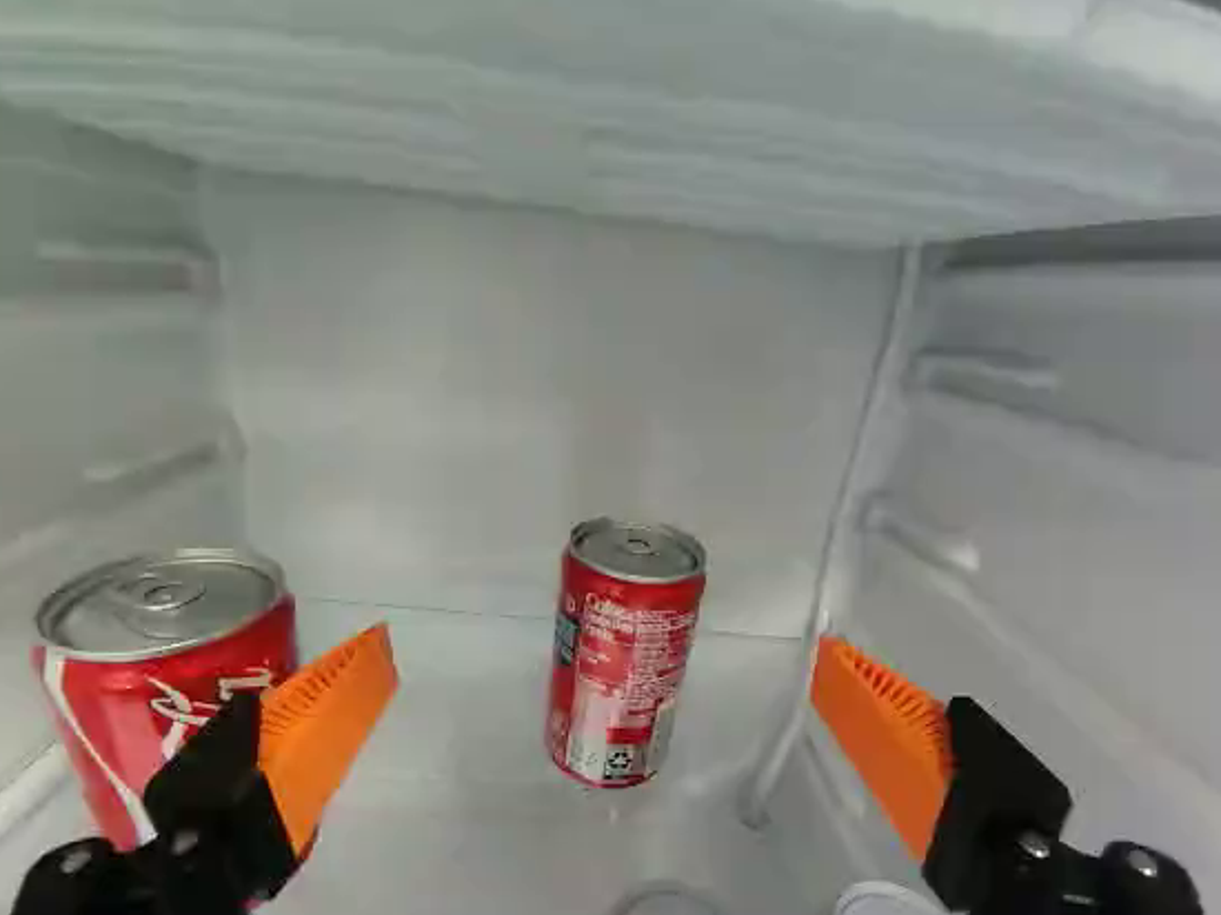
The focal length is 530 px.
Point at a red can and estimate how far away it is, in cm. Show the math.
Position in the image: (627, 671)
Endpoints: (607, 787), (639, 524)
Span in the image = sqrt((639 - 607)^2 + (787 - 524)^2) = 265 px
Actual span ≈ 10.9 cm
Distance from the camera = focal length * actual span / span in the image = 530 * 10.9 / 265 = 21.8 cm
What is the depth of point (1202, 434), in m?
0.159
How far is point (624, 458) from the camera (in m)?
0.315
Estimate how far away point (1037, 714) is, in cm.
20.8
